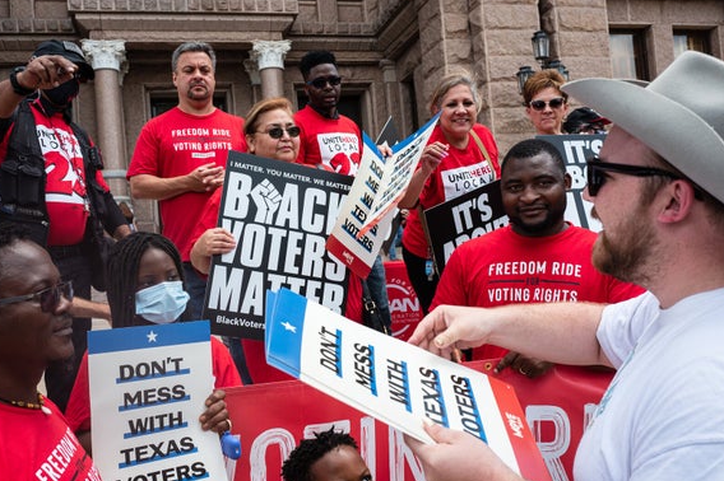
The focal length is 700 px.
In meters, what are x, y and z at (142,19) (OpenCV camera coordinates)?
(-4.71, -4.74, 14.97)

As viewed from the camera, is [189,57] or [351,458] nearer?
[351,458]

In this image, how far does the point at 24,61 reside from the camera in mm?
15691

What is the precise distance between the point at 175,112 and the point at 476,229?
85.4 inches

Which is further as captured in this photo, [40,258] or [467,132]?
[467,132]

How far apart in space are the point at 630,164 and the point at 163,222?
3550 mm

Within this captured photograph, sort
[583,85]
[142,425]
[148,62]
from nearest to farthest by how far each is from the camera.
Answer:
[583,85] < [142,425] < [148,62]

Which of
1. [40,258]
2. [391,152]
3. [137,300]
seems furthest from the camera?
[391,152]

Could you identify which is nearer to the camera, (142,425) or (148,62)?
(142,425)

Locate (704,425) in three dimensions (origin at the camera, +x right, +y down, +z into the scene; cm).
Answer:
(54, 29, 110)

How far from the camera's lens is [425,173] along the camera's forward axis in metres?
4.06

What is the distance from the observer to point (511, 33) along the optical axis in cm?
1181

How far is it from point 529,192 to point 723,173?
195 cm

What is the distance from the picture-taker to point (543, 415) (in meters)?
2.80

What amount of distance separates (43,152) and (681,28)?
43.8ft

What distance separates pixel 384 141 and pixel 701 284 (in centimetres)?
300

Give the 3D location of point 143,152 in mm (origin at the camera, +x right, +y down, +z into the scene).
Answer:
(-1420, -575, 4534)

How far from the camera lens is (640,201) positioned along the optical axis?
139 cm

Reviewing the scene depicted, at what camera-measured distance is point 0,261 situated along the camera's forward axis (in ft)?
5.68

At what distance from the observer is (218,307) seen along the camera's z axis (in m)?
3.27

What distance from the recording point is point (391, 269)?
18.0 ft

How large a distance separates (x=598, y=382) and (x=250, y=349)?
167 cm

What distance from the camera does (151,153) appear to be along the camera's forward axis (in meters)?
4.54
